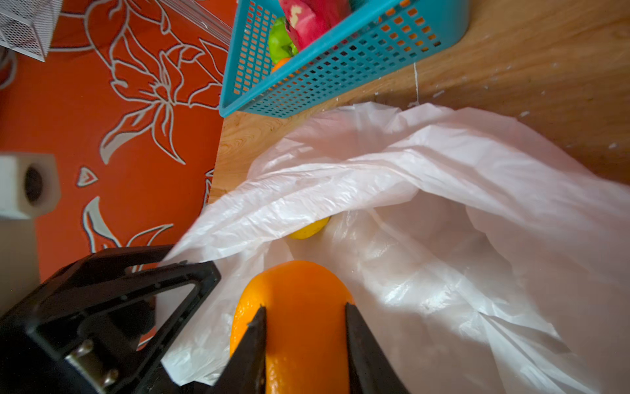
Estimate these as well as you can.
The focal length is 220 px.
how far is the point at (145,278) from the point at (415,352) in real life 0.207 meters
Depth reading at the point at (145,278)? 0.128 meters
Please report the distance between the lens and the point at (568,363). 0.120 meters
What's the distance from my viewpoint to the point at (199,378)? 0.181 meters
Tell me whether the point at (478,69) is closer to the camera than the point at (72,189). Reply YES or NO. YES
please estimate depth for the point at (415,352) 0.183 meters
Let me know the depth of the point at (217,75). 0.694 meters
